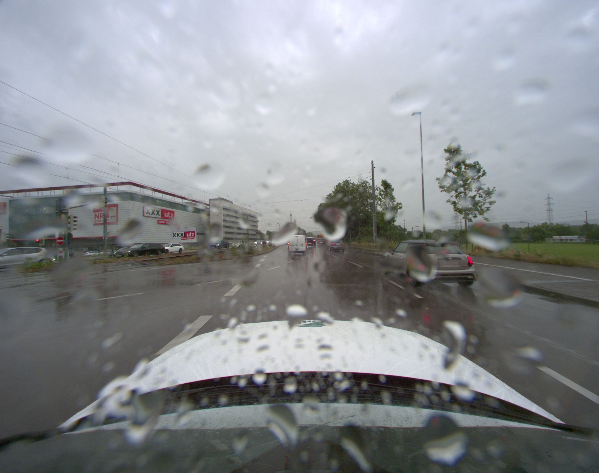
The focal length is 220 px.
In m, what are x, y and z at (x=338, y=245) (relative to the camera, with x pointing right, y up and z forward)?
(3.70, -1.05, 23.69)

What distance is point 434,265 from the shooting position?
19.8 feet

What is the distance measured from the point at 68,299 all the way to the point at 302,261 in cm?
1619

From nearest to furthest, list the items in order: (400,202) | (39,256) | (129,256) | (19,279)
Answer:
(19,279) → (39,256) → (129,256) → (400,202)

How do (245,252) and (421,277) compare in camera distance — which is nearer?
(421,277)

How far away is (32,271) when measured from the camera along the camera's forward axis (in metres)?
12.5

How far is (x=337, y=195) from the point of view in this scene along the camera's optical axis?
4929cm

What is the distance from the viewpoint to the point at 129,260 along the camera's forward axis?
19806 millimetres

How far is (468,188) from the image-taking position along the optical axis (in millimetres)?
16413

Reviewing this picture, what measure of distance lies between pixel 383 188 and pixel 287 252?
55.8 ft

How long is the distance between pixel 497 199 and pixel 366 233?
22.9 metres

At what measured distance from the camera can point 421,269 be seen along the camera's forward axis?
6.17 meters

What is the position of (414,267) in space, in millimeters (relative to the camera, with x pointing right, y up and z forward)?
(3215, -915, 6507)

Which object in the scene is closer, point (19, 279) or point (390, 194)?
point (19, 279)

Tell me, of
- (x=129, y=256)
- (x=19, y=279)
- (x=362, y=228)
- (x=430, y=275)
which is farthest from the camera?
(x=362, y=228)

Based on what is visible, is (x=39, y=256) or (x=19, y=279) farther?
(x=39, y=256)

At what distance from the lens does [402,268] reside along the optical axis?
761 cm

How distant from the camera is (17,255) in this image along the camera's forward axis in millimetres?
14550

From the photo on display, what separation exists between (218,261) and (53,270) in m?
9.24

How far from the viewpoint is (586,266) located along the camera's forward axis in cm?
836

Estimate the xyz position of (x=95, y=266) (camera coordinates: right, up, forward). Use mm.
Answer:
(-15491, -2303, 16654)

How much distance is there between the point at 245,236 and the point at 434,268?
16438 mm

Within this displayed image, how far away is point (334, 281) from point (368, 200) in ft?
145
